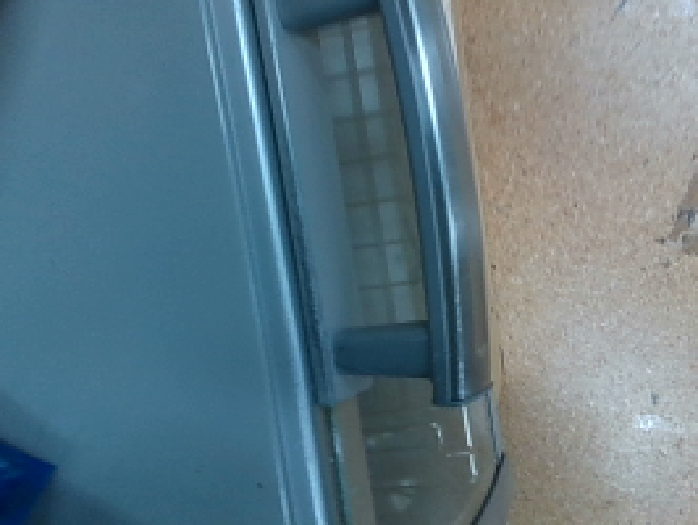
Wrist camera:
How far does the surface at 221,442 lie from the point of view of this shot? Give it in mm.

237 mm

Where along the depth axis is the surface at 497,61, counting from the camera? Give it in mm.

451 mm

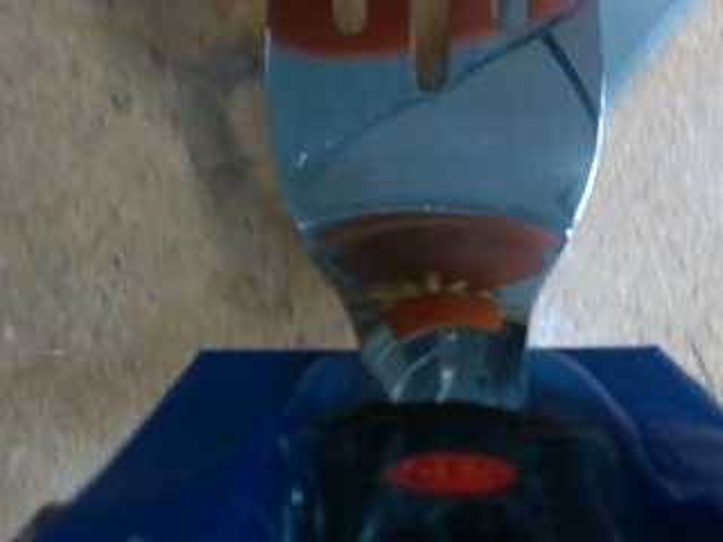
How far does the surface at 48,371 lie from the point of view of this shot? Give it in mm.

142 mm

Where along the depth axis is the surface at 308,319, counting from the camera? Give it in mm.

147 mm

